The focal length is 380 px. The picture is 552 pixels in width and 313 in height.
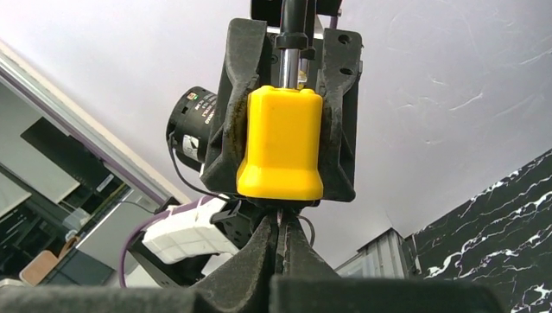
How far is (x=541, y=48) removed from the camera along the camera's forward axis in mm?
589

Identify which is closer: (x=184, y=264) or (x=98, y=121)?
(x=184, y=264)

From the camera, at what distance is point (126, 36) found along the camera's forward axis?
67.9 cm

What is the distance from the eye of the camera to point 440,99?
64.8cm

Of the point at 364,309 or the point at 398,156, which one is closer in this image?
the point at 364,309

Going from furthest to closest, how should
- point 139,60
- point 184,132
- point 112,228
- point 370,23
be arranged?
1. point 112,228
2. point 139,60
3. point 370,23
4. point 184,132

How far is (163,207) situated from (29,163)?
2.751 m

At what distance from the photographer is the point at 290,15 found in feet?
0.445

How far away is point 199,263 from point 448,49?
0.518 meters

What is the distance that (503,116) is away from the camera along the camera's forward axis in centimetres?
64.1

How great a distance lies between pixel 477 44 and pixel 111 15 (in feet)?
2.019

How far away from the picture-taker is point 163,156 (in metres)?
0.768

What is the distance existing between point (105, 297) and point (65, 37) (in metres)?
0.786

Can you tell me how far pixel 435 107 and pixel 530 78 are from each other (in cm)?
15.8

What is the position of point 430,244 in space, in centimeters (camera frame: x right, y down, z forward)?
(28.5, 16.1, 66.4)

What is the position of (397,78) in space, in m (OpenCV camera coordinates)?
(0.212, -0.135, 0.646)

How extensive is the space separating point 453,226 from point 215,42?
53.1 cm

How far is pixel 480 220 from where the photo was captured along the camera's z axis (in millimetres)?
612

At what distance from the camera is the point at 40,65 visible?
726 millimetres

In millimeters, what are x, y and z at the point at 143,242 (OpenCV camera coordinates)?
(-169, 111, 483)

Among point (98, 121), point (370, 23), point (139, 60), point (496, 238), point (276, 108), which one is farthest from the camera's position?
point (98, 121)

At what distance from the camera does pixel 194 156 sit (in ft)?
1.009

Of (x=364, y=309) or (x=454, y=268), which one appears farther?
(x=454, y=268)
